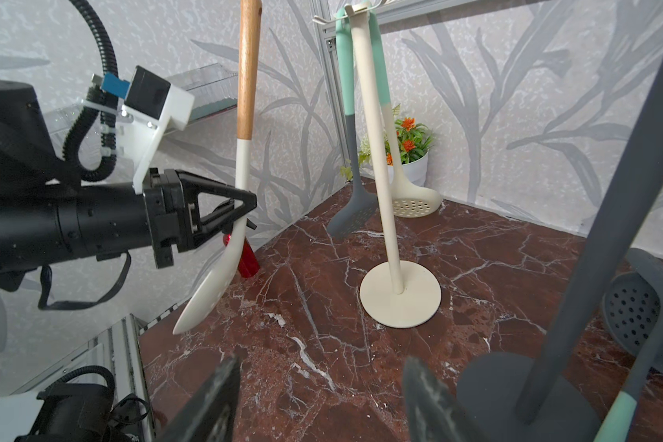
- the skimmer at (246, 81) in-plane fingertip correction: left: 73 mm, up: 82 mm
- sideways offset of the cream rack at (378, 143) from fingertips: right: 73 mm
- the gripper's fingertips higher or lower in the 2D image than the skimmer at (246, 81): lower
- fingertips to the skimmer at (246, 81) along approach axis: 223 mm
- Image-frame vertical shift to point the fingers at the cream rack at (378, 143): up
